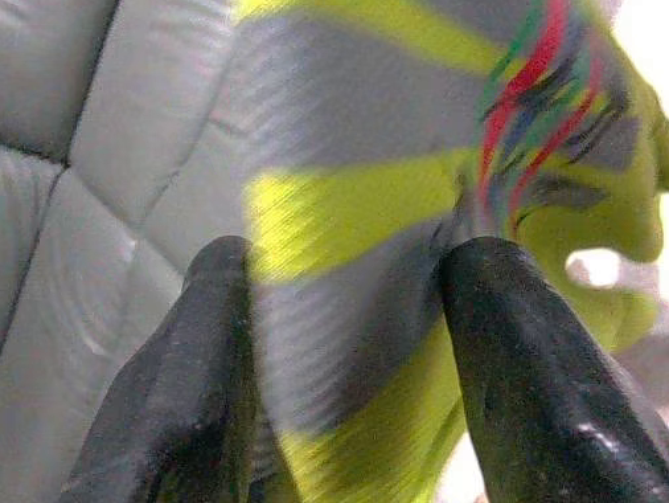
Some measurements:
> In this picture, how far from the camera is the spot at pixel (x=216, y=134)? Answer in a sentence.
From the viewpoint of this photo, the spot at pixel (x=216, y=134) is 56.8 cm away.
> What's the camera's distance to the green cloth seen at (x=381, y=213)? Answer in a sentence.
Relative to the camera, the green cloth seen at (x=381, y=213) sits at a depth of 6.9 cm.
> So how far away from us is the spot at pixel (x=390, y=457) in this picture? Answer in a sentence.
From the look of it, the spot at pixel (x=390, y=457) is 8.5 cm from the camera.
> Distance from camera to the spot at pixel (x=152, y=129) minus distance to the spot at pixel (x=382, y=203): what is it? Answer in a sentence.
The difference in camera distance, the spot at pixel (x=152, y=129) minus the spot at pixel (x=382, y=203), is 57.9 cm.
> Looking at this photo, is the spot at pixel (x=95, y=110) or the spot at pixel (x=351, y=148) farther from where the picture was taken? Answer in a sentence.
Between the spot at pixel (x=351, y=148) and the spot at pixel (x=95, y=110), the one that lies farther from the camera is the spot at pixel (x=95, y=110).
> distance camera the spot at pixel (x=135, y=0)
Answer in a sentence.
The spot at pixel (x=135, y=0) has a depth from the camera of 70.4 cm.
